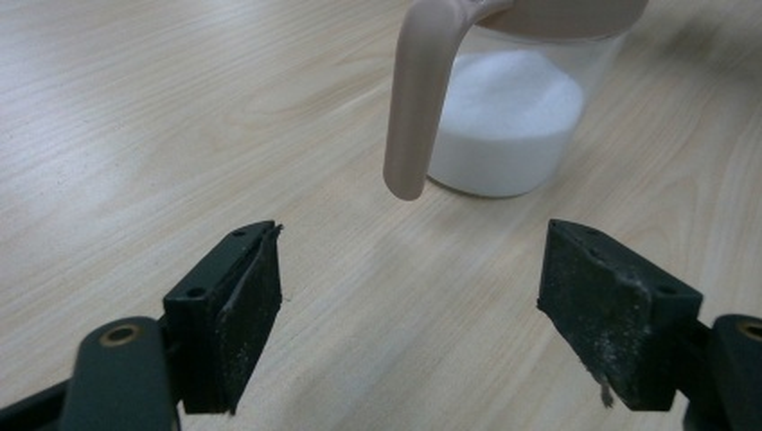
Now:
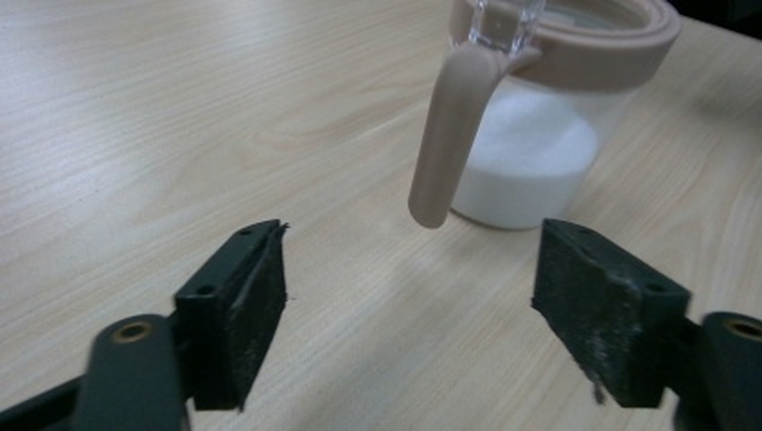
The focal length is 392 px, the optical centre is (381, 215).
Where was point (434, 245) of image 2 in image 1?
[415, 218]
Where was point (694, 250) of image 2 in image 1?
[690, 208]
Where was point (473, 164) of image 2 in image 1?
[450, 129]
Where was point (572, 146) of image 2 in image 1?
[555, 103]
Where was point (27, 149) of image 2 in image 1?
out of view
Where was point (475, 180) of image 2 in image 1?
[454, 146]
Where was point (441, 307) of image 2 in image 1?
[424, 283]
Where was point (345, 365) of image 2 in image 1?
[324, 348]
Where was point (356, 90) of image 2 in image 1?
[332, 63]
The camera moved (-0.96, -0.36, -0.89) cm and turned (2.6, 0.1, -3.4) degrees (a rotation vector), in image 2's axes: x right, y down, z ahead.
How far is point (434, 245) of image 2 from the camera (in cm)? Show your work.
In image 1: (415, 218)
Lens distortion: small
With the camera's turn undone = (415, 218) rotated by (-2.6, -0.1, 3.4) degrees = (414, 238)
Disparity in x = 414 - 434 = -20 px
Pixels from centre = 414 - 381 = 33 px
Depth = (focal length * move right - pixels from centre * move ahead) / disparity = (392 * (-0.96) - 33 * (-0.89)) / (-20) = (-376.32 - (-29.37)) / (-20) = -346.95 / (-20) = 17.3 cm
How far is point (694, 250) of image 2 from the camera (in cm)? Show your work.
In image 1: (690, 208)
Lens distortion: small
With the camera's turn undone = (690, 208) rotated by (-2.6, -0.1, 3.4) degrees = (689, 244)
Disparity in y = 244 - 250 = -6 px, too small to triangulate
Depth by eye: about 18.9 cm
